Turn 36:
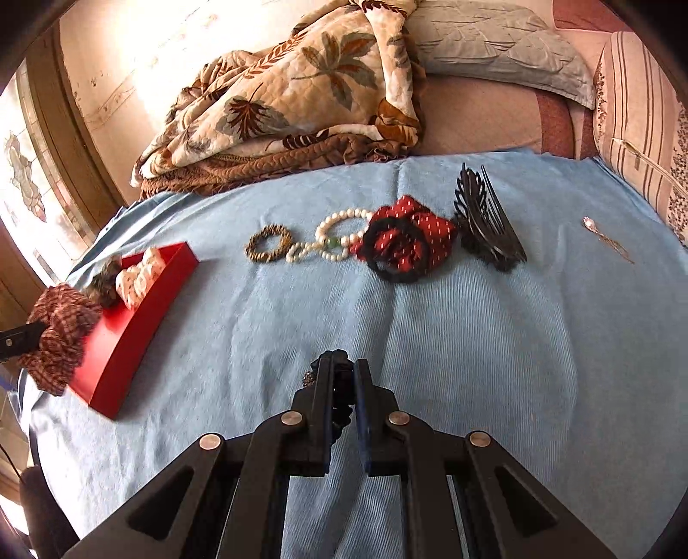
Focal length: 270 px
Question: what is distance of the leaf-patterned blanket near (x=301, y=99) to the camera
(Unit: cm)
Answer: The depth is 34.4 centimetres.

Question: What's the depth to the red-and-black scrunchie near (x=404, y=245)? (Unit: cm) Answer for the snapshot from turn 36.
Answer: Estimated at 20.8 centimetres.

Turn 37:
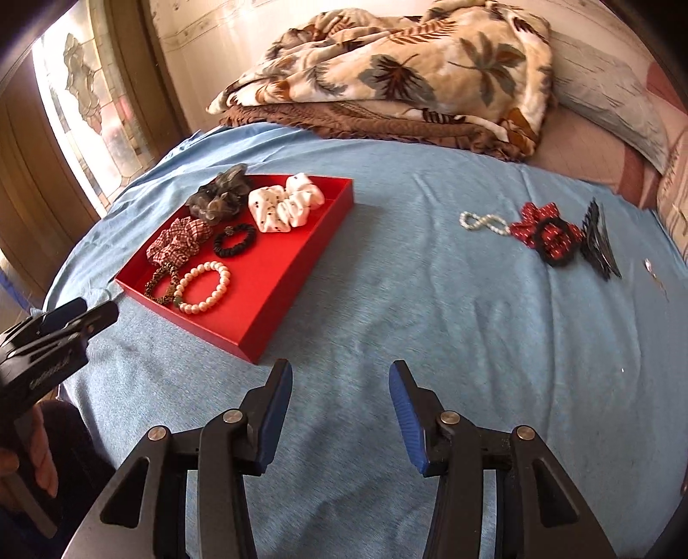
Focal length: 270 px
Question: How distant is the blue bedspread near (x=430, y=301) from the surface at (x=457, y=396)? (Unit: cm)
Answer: Roughly 8.7 centimetres.

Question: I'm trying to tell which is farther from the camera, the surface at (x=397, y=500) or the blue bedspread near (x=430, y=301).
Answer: The blue bedspread near (x=430, y=301).

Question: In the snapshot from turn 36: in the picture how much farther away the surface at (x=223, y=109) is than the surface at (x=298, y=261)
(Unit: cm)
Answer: That's about 10.6 centimetres.

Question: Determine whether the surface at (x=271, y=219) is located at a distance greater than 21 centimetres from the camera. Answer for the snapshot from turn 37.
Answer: Yep.

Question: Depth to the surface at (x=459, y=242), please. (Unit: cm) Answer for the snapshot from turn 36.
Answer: Maybe 22.7 centimetres.

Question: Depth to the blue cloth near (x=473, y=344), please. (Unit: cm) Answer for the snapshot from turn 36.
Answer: About 16.1 centimetres from the camera.

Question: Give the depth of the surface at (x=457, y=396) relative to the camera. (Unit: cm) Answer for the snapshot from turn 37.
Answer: About 16.8 centimetres from the camera.

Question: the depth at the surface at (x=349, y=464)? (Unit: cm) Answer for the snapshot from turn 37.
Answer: 14.6 centimetres from the camera.

